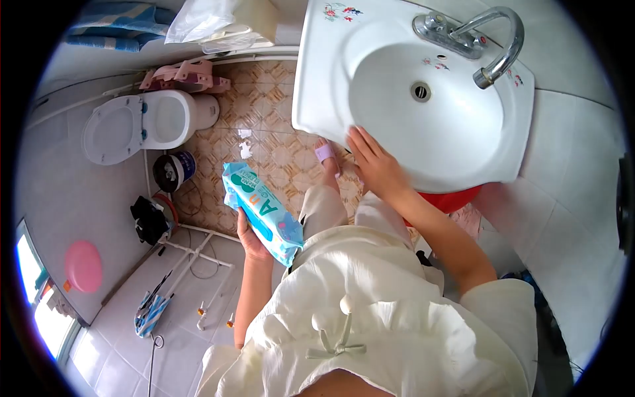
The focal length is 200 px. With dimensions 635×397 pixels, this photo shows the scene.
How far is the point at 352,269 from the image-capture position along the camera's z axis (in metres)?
0.264

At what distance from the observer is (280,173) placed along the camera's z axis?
1.283 metres

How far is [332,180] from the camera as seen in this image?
1.055 metres

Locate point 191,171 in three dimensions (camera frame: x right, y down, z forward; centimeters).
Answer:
(-96.3, -24.7, 124.8)

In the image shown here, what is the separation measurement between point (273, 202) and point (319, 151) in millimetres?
873

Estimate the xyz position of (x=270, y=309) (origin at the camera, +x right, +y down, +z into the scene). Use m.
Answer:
(-0.068, 0.134, 0.230)

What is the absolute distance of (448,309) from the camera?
0.519 feet

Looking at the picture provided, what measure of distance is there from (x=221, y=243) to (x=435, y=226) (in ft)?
5.065

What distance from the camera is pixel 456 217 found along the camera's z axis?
131.0 cm

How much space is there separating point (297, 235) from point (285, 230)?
2.2cm

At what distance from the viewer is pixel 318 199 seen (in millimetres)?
771

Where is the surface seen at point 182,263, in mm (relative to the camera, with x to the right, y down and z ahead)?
(-1046, 436, 1198)

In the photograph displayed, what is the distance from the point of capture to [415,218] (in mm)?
371

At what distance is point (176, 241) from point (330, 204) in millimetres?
1410

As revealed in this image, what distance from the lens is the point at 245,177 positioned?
308 millimetres

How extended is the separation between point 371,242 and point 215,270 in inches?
49.78

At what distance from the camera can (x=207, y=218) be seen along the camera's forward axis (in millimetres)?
1512
